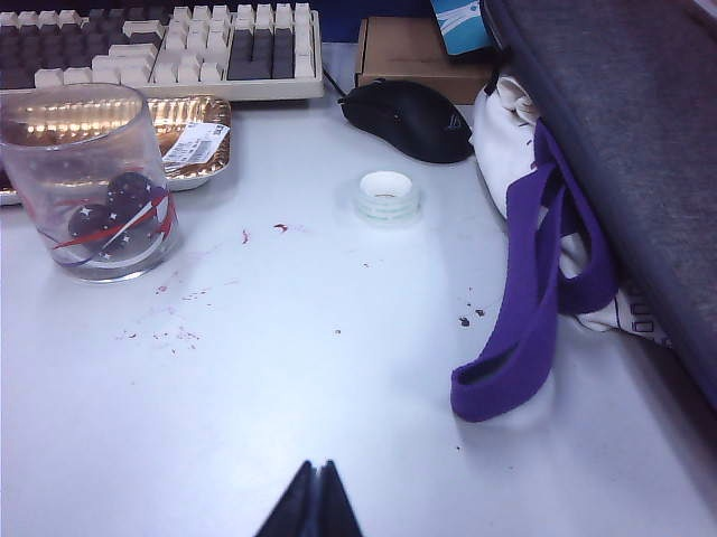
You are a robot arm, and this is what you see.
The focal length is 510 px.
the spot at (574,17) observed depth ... 347 mm
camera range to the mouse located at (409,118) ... 408 mm
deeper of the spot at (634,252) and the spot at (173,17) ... the spot at (173,17)
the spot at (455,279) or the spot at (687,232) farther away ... the spot at (455,279)
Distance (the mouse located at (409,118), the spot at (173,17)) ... 293 mm
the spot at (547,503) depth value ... 205 mm
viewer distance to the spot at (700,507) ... 204 mm
